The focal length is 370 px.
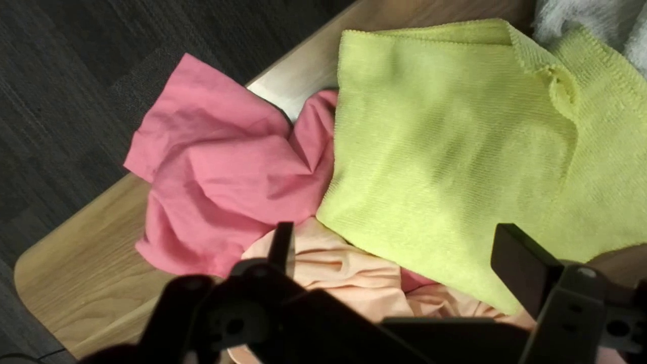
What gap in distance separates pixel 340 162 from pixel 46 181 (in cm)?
131.9

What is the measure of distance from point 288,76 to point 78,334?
0.352 meters

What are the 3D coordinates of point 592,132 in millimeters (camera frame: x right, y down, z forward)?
(160, -31, 222)

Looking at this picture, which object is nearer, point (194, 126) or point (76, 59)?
point (194, 126)

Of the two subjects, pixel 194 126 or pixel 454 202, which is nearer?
pixel 454 202

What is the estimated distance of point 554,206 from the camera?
0.789 feet

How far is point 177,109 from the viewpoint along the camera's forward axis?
0.950 ft

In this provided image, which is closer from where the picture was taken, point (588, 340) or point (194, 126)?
point (588, 340)

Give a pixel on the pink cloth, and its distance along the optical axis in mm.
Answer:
[217, 167], 262 mm

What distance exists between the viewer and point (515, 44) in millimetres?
211

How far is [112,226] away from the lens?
345mm

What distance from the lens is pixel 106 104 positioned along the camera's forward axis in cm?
109.8

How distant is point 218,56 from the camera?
1.012m

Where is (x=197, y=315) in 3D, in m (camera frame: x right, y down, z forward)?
(-0.032, 0.033, 0.094)

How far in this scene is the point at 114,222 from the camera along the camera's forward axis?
343mm

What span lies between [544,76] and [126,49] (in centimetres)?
111.8

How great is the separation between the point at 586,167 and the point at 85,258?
424mm

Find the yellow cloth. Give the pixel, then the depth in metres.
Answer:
(434, 141), 0.251 metres

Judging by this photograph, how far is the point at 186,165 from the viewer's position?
0.263 meters
